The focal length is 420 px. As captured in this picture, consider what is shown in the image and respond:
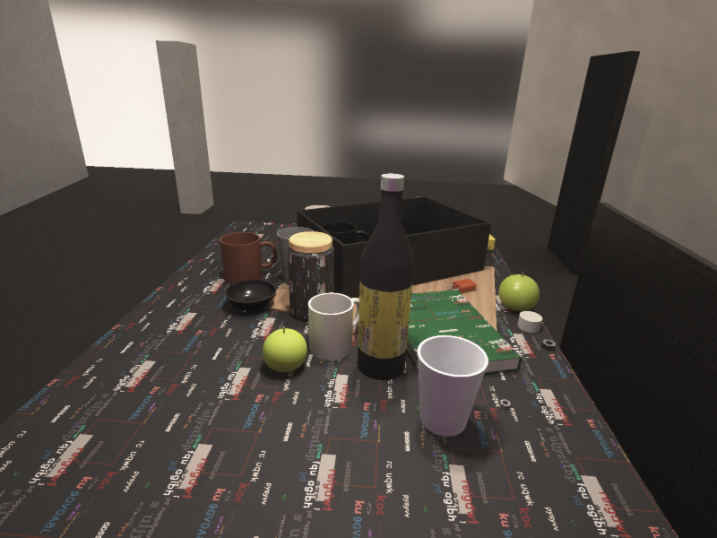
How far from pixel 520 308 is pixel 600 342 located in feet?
1.71

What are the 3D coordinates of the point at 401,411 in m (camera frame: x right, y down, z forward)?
(0.060, 0.196, 0.580)

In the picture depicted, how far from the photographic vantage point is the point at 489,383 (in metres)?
0.64

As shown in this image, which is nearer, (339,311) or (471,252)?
(339,311)

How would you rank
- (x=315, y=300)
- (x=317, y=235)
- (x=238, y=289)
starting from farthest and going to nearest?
(x=238, y=289) → (x=317, y=235) → (x=315, y=300)

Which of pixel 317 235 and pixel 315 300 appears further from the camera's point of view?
pixel 317 235

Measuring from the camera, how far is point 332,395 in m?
0.60

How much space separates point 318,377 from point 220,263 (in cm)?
50.4

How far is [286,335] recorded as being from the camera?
0.63 metres

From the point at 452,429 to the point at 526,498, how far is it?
0.356 ft

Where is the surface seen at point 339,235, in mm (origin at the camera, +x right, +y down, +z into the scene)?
(-43, -76, 950)

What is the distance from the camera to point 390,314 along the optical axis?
1.943 ft

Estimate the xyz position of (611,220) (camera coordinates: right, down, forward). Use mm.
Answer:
(693, -134, 1153)

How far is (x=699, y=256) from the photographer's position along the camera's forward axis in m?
0.84

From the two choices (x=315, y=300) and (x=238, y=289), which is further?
(x=238, y=289)

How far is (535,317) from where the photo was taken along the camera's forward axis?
77.9cm

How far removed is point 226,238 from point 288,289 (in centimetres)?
18.4

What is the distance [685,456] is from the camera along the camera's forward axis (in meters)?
0.83

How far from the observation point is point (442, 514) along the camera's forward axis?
443 millimetres

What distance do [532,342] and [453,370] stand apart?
0.25 m

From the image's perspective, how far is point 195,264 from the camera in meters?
1.01

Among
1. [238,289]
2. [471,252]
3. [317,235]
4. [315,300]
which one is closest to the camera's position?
[315,300]

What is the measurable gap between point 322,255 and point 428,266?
0.30m
